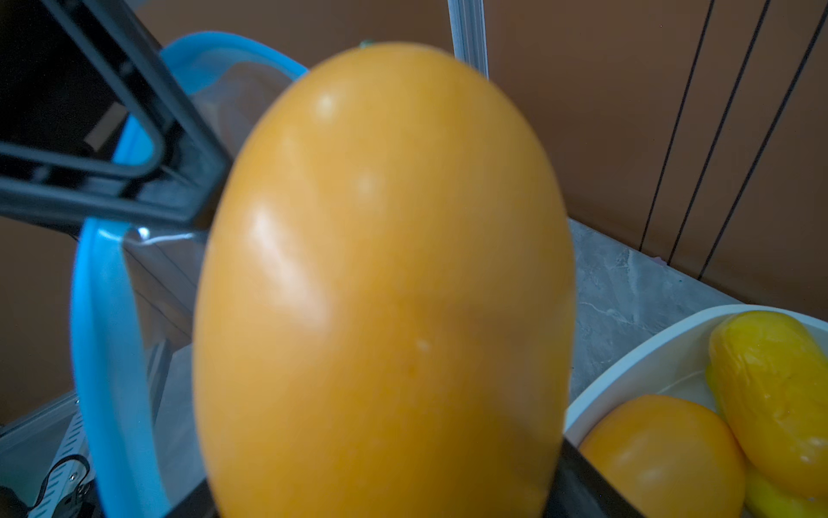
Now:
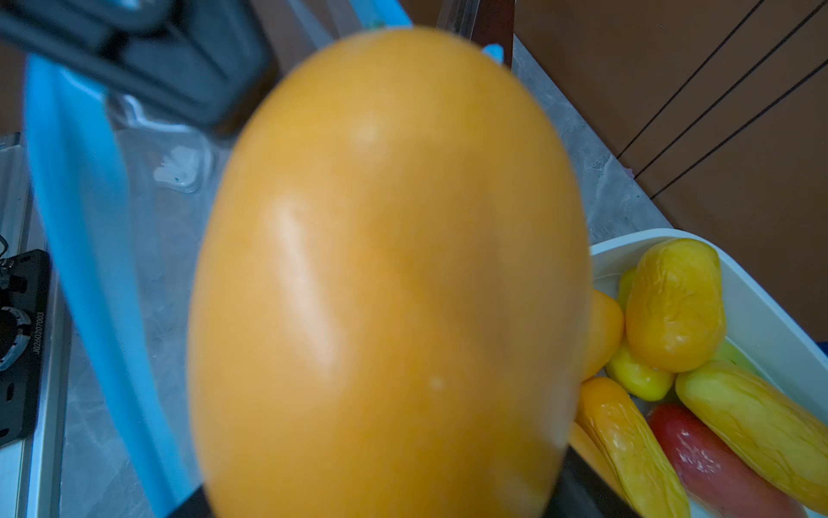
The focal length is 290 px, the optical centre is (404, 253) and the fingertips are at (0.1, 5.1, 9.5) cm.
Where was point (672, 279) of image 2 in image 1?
[754, 363]
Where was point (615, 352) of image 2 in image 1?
[746, 484]
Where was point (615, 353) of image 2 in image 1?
[747, 485]
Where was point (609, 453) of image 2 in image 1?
out of view
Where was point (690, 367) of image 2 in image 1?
out of view
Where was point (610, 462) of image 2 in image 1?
out of view
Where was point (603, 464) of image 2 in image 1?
out of view
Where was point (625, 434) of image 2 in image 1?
out of view
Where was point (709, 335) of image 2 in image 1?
out of view
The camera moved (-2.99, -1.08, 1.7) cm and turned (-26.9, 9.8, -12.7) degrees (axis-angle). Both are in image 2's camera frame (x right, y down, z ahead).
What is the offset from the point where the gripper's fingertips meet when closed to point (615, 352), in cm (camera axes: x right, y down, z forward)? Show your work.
Same point in image 1: (746, 484)
Lens distortion: small, but non-square pixels can throw off triangulation
Depth ≈ 26.5 cm
Right of the camera ≈ 19.3 cm
Down from the camera ≈ 8.5 cm
From the fingertips = (right, down, depth) − fingertips = (19.3, 8.5, 26.5) − (0.1, 5.1, 9.5) = (19.2, 3.4, 17.0) cm
Is that point where the fingertips would close? no
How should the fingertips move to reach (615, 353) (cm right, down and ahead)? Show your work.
Same point in image 1: (747, 485)
Lens distortion: small, but non-square pixels can throw off triangulation
Depth ≈ 27.0 cm
Right of the camera ≈ 19.6 cm
Down from the camera ≈ 8.8 cm
From the fingertips = (right, down, depth) − fingertips = (19.6, 8.8, 27.0) − (0.1, 5.1, 9.5) = (19.5, 3.7, 17.5) cm
Is that point where the fingertips would close? no
